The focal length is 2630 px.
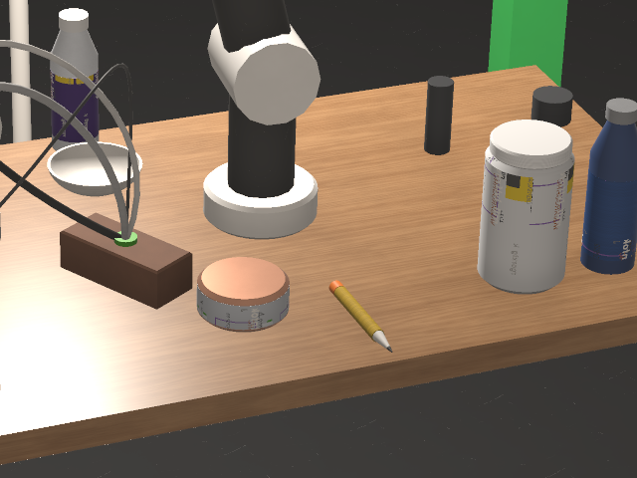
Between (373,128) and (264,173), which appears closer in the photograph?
(264,173)

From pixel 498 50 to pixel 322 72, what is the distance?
383 mm

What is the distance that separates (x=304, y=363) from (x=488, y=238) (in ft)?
0.76

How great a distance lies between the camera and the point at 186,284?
2.44 metres

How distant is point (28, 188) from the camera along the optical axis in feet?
7.85

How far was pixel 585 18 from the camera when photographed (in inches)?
192.42

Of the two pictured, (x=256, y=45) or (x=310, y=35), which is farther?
(x=310, y=35)

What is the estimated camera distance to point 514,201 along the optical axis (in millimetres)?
2414

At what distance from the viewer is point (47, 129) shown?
4.42 m

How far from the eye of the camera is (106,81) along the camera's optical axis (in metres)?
4.59

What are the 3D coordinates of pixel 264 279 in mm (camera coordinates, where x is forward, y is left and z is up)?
(2406, 50, -37)

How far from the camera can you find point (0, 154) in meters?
2.68

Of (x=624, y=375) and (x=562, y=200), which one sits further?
(x=624, y=375)

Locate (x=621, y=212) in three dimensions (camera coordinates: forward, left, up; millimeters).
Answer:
(2471, -285, 25)

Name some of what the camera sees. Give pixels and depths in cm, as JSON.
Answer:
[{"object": "jar", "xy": [526, 206], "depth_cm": 241.4}, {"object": "cylinder", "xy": [552, 105], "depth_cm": 275.8}]

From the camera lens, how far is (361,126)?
2.76 m

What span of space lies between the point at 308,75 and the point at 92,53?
277 mm

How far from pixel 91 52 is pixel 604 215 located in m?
0.55
